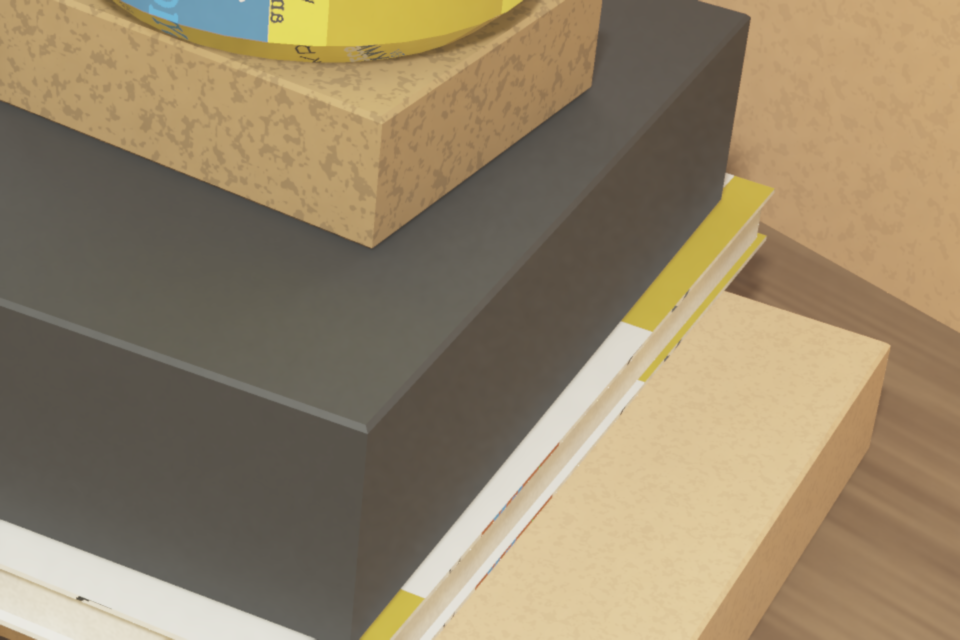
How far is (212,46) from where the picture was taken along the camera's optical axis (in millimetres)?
415

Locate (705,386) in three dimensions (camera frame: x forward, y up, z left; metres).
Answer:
(0.489, -0.012, -0.042)

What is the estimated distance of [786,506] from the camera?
0.462 meters

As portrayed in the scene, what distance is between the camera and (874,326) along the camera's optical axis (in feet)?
1.841

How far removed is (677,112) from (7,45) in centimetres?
12.0

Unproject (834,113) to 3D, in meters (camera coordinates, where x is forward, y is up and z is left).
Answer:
(0.568, 0.045, -0.077)

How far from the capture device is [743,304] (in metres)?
0.514

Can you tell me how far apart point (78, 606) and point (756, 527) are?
4.72 inches

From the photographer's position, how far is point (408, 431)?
1.279 feet

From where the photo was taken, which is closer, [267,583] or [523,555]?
[267,583]

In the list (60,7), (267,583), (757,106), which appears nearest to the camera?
(267,583)

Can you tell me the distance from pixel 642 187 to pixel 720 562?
0.228ft

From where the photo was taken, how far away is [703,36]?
19.29 inches

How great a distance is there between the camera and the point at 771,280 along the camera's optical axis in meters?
0.573

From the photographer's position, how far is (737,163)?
23.39 inches

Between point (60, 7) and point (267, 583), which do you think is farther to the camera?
point (60, 7)

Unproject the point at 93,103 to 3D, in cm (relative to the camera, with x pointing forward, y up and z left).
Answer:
(43.2, 3.6, 6.4)

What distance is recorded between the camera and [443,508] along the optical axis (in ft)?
1.368

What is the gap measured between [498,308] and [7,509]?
84mm

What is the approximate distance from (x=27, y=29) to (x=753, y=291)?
0.195 metres

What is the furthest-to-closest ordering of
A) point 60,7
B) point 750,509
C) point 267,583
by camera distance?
point 750,509
point 60,7
point 267,583

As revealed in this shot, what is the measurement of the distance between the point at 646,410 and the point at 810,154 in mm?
118
